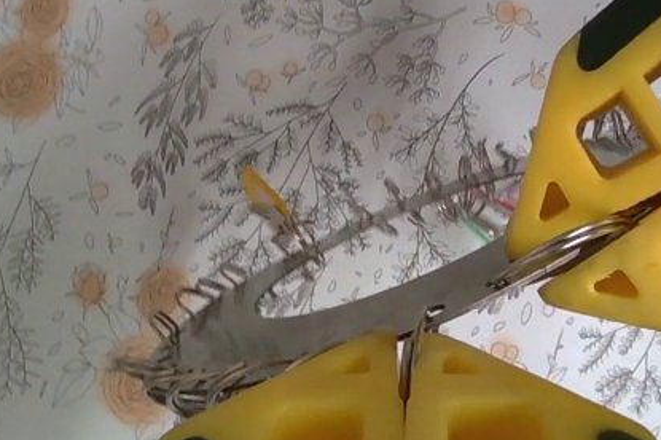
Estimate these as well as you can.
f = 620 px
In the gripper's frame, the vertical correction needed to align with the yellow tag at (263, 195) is 3.7 inches down.
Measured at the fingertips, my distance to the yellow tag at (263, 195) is 9.3 inches.
